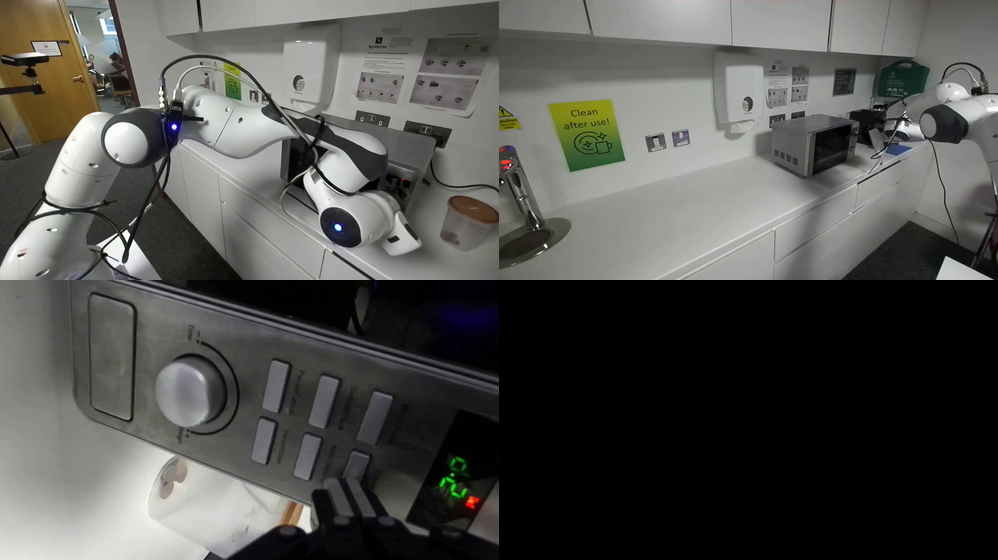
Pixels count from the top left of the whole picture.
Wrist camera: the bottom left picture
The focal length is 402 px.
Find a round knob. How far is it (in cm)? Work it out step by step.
Location: (189, 391)
Edge pixels: (159, 409), (221, 375)
Apparent size = √((221 - 159)² + (409 - 375)²) = 71 px
Actual size ≈ 3.4 cm
Distance from the camera = focal length · actual size / apparent size = 402 · 3.4 / 71 = 19.3 cm
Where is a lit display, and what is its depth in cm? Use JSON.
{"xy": [463, 472], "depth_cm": 16.4}
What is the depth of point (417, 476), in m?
0.172
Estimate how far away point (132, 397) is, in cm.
21.6
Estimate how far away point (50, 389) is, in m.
0.233
